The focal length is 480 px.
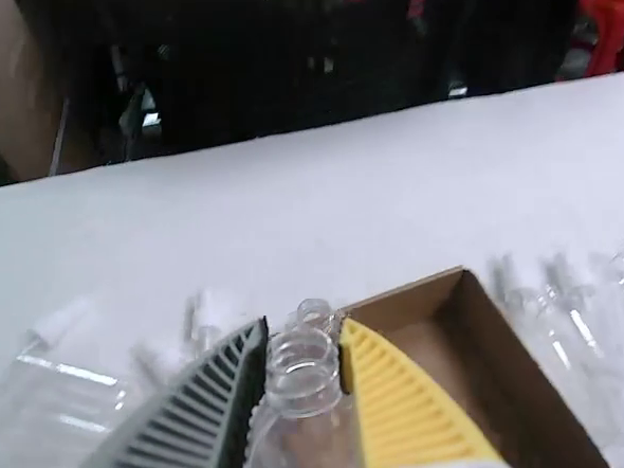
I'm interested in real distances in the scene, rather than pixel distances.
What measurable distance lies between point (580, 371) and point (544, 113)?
0.963ft

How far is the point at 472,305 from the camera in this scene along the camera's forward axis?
34.1cm

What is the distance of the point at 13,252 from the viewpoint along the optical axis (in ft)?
1.492

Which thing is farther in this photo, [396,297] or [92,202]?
[92,202]

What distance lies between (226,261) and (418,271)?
170mm

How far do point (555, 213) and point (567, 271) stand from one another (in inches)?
2.51

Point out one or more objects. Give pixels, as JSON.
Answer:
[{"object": "clear bottle", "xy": [306, 383]}]

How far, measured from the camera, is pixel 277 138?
0.542m

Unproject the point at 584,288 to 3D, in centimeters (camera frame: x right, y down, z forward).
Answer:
(22.0, 4.4, 38.5)

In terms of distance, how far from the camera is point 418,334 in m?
0.370

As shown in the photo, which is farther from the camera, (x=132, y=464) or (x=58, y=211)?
(x=58, y=211)

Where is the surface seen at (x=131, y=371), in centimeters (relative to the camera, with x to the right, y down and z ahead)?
(-13.5, 10.2, 35.9)

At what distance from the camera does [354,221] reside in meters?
0.458

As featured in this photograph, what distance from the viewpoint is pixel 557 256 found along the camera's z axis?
1.331 feet

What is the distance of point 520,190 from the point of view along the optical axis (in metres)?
0.459

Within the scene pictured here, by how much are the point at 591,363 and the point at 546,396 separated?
0.087 m

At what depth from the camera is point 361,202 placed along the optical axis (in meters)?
0.473

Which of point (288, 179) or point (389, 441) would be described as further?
point (288, 179)
